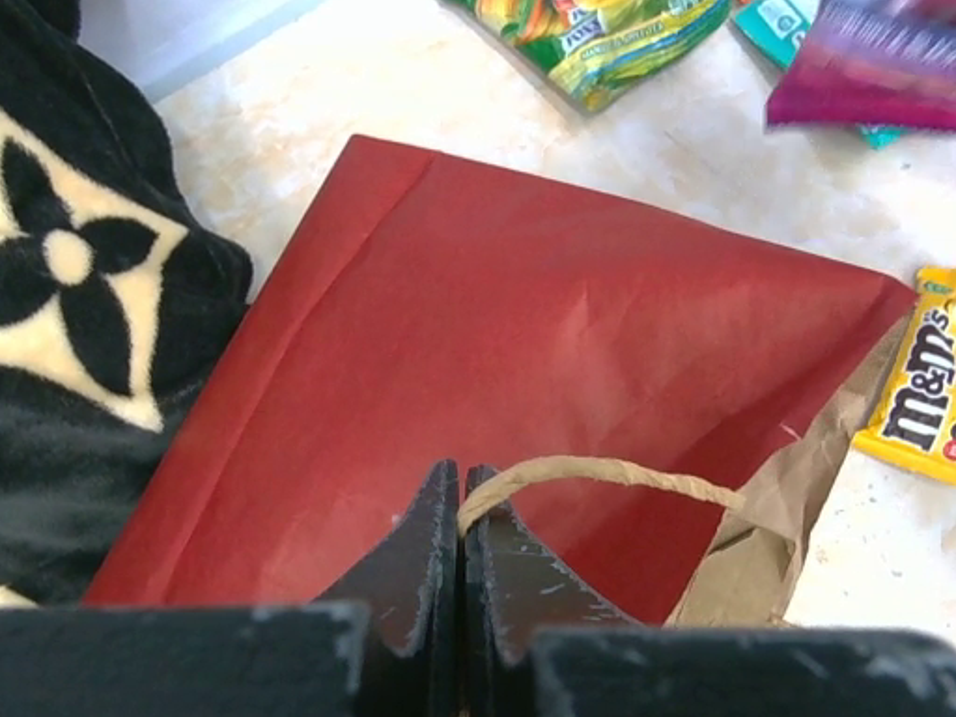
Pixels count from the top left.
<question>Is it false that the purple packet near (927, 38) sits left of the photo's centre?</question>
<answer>Yes</answer>
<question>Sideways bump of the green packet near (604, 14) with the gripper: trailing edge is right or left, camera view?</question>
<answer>Left</answer>
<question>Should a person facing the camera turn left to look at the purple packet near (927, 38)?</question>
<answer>Yes</answer>
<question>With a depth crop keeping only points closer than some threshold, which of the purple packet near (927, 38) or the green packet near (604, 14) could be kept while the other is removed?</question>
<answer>The purple packet</answer>
